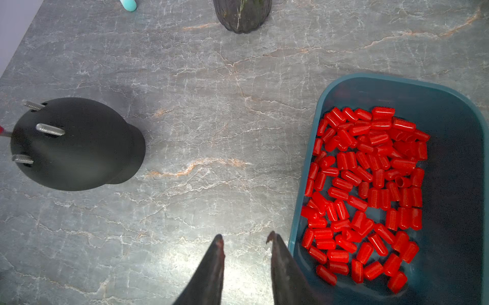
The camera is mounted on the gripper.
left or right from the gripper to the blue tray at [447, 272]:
right
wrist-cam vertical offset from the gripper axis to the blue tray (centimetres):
down by 9.4
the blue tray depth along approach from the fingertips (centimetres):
4.1
